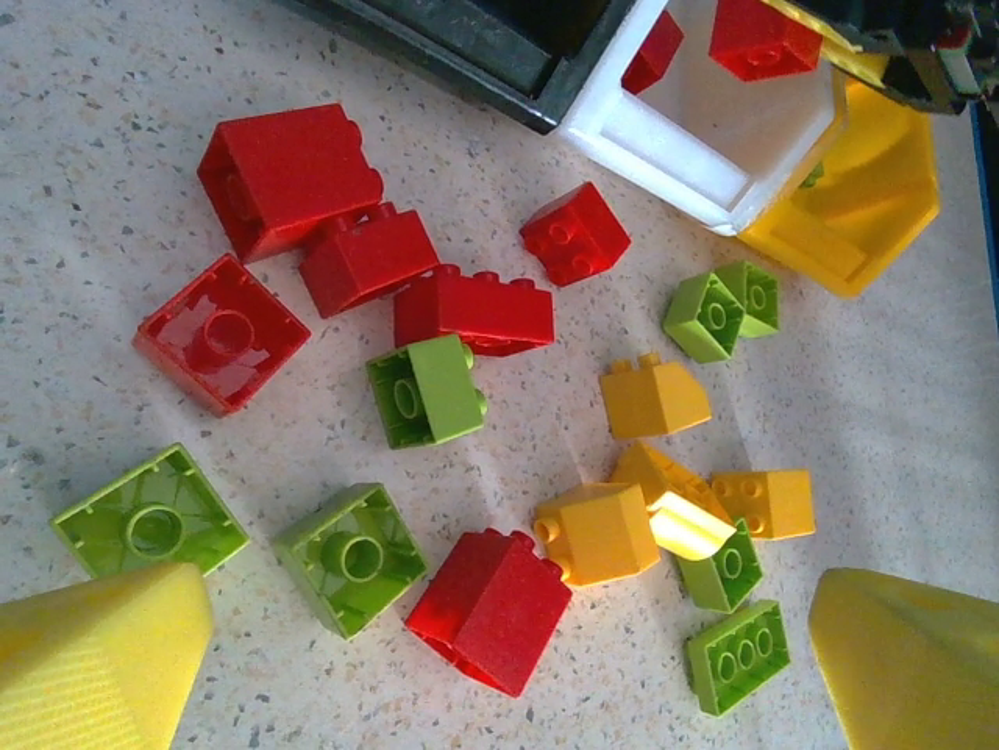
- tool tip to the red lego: 10.1 centimeters.
